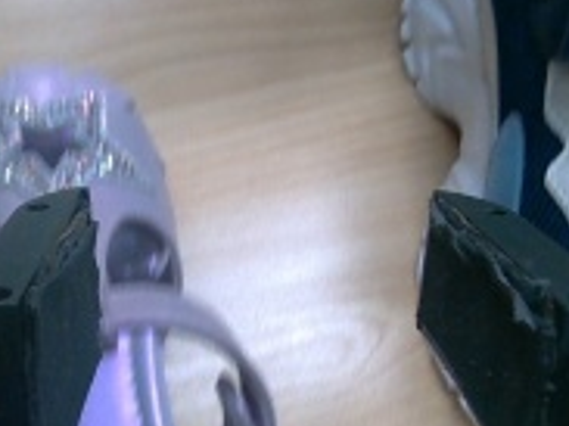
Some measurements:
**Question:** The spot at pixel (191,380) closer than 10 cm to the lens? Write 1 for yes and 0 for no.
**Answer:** 0

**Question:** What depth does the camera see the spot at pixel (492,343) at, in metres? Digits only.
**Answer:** 0.092

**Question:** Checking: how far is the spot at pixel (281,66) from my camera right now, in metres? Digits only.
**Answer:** 0.263

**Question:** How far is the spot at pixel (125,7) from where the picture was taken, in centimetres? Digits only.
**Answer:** 25.6

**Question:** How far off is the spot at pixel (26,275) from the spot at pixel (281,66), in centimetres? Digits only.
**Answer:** 19.7

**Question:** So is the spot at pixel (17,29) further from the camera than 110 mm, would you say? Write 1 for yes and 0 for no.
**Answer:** 1

